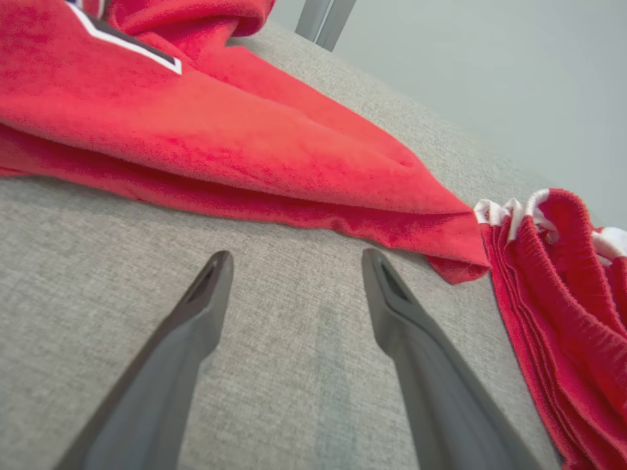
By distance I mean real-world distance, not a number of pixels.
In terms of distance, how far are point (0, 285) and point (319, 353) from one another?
0.345ft

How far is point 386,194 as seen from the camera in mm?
133

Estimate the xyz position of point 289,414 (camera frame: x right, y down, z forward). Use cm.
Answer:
(-0.8, 5.9, 10.5)

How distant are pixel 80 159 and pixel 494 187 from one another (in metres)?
0.27

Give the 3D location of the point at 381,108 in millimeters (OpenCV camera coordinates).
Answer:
(52, -99, 256)

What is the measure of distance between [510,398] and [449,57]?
1.788 feet

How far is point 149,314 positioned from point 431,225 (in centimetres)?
12.6

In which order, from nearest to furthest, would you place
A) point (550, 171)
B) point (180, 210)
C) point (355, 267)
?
point (180, 210) → point (355, 267) → point (550, 171)

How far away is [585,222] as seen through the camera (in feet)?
0.57

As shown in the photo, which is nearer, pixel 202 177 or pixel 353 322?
pixel 202 177

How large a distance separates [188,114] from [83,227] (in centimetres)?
5.3

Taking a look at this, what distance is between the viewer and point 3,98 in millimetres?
83

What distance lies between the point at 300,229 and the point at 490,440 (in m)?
0.10

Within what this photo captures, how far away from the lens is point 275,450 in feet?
0.32

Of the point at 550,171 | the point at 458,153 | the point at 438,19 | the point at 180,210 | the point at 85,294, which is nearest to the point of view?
the point at 85,294

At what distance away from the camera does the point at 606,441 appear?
13.0cm

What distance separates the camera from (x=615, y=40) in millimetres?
465

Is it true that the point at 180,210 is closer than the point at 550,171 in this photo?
Yes

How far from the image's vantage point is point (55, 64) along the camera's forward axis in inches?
3.41

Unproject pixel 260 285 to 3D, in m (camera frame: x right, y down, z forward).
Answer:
(-0.021, 0.020, 0.122)

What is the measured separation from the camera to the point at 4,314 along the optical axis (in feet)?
0.27

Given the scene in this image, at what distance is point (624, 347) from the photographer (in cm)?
13.5

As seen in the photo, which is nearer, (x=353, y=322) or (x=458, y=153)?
(x=353, y=322)
